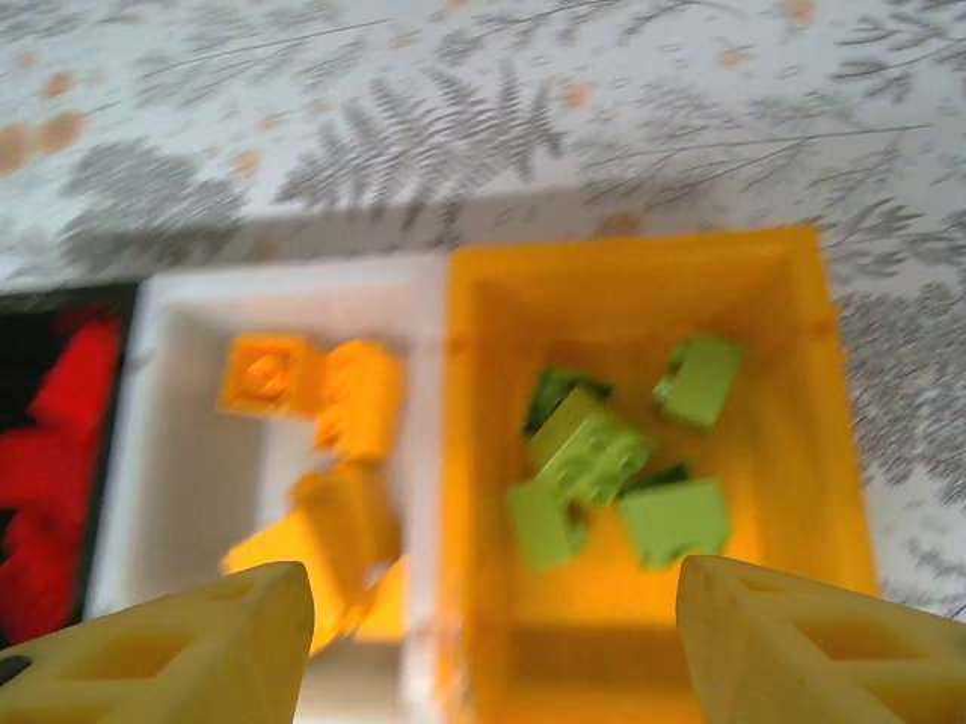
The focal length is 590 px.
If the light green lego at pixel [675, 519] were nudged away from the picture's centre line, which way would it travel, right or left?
right

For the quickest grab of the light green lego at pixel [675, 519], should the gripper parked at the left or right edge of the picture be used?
right

